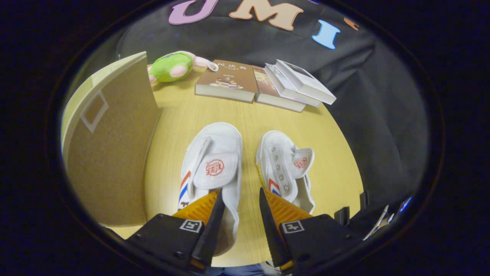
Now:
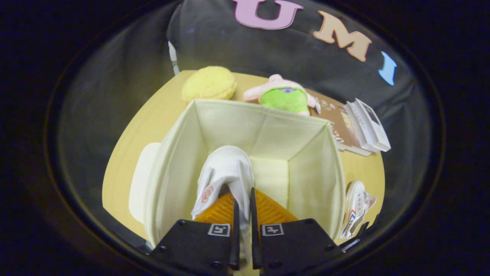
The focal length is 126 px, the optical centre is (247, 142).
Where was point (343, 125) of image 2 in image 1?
[251, 79]
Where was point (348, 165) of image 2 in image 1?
[262, 118]
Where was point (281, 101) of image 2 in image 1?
[160, 65]
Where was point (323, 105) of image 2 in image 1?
[227, 67]
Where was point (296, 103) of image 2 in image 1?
[172, 63]
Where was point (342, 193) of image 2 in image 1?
moved
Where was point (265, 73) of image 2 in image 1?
hidden
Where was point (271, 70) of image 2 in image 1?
hidden
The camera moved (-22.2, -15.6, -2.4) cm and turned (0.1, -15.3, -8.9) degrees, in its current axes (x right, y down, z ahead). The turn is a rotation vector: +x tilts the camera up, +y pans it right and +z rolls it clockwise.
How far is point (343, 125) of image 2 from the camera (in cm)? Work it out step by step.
In image 1: (251, 79)
Lens distortion: too large to triangulate
Estimated depth: about 37.2 cm
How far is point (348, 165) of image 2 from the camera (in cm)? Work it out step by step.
In image 1: (262, 118)
Lens distortion: too large to triangulate
Estimated depth: about 32.8 cm
